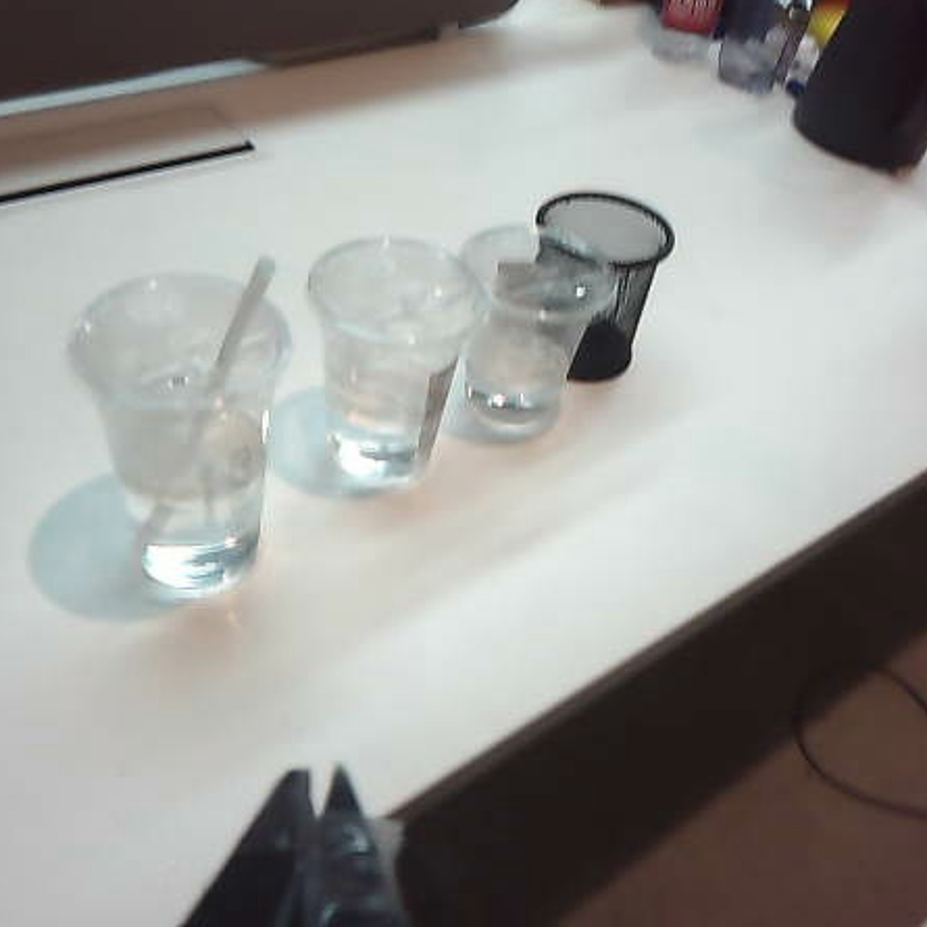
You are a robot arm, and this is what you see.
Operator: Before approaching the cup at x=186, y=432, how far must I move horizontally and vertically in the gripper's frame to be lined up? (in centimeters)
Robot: left: 9 centimeters; down: 12 centimeters
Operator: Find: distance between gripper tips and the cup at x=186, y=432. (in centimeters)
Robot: 33 centimeters
